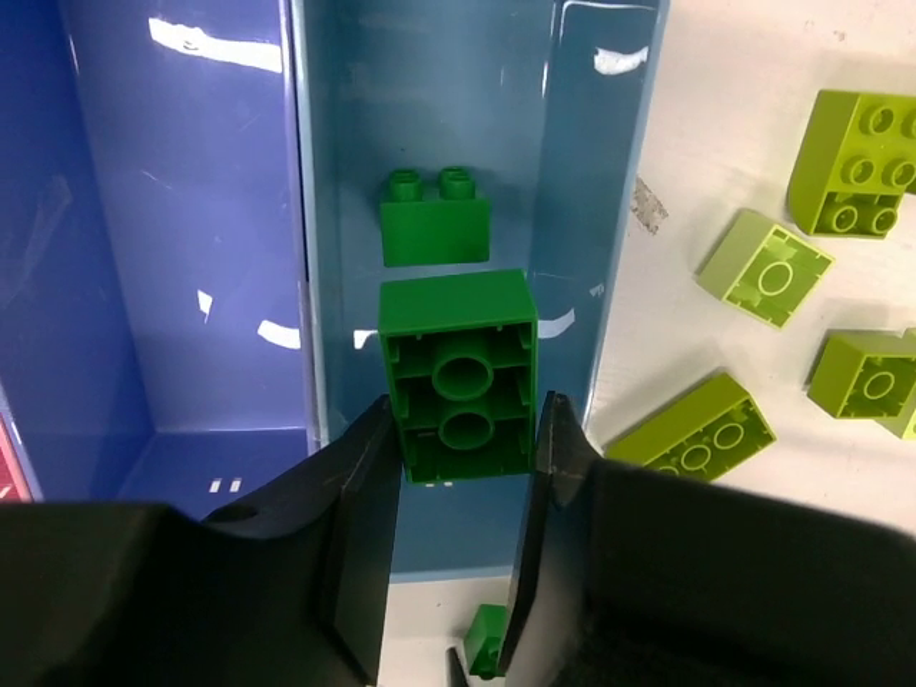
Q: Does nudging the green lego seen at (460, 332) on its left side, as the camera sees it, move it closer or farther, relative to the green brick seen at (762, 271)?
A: Closer
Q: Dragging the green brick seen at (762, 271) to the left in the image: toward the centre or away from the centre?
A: Toward the centre
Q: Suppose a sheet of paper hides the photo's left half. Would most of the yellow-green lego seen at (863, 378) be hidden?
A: No
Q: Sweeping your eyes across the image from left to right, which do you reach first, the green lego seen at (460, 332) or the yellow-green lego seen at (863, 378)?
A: The green lego
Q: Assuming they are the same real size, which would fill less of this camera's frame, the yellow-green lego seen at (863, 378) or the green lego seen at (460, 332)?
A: The yellow-green lego
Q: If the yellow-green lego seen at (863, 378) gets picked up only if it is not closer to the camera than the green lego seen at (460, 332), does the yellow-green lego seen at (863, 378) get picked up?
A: Yes
